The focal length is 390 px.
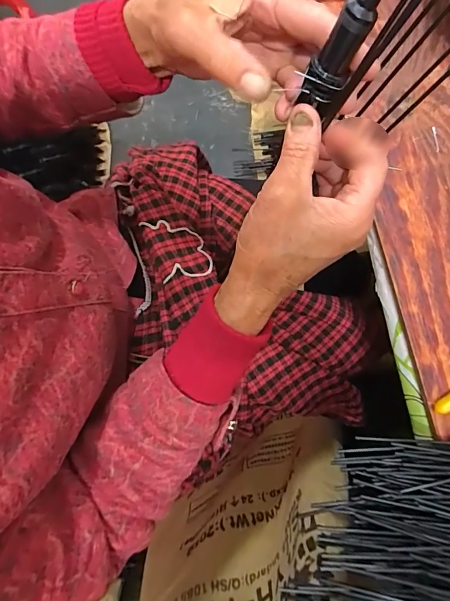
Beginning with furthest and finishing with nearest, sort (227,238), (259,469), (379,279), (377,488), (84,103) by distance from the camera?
(259,469) > (377,488) > (227,238) > (379,279) > (84,103)

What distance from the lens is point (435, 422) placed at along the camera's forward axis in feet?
1.094

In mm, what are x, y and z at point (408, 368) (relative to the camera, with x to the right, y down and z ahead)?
(176, 63, 362)

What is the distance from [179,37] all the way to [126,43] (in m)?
0.080

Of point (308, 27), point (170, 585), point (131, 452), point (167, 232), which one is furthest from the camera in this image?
point (170, 585)

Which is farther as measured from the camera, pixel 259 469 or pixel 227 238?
pixel 259 469

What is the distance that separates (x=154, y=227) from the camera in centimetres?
46.8

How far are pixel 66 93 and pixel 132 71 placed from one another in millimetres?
67

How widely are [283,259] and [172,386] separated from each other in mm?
116

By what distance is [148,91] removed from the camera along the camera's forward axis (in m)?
0.297

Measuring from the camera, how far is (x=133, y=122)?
4.001 ft

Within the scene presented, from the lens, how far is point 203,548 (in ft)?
2.363

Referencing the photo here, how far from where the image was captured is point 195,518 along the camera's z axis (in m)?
0.835

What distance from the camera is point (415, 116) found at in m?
0.349

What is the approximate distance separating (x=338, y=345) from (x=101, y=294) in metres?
0.357

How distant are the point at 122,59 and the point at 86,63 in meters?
0.030

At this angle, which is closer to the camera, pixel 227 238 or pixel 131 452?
pixel 131 452

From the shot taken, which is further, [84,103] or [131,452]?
[84,103]

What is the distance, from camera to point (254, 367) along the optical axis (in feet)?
1.701

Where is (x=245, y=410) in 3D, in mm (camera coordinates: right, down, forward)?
(30, 132, 507)

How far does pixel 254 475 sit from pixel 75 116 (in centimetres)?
71.6

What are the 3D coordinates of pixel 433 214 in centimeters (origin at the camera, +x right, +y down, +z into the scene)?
(19.9, -8.2, 34.2)

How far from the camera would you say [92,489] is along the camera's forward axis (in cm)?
29.4
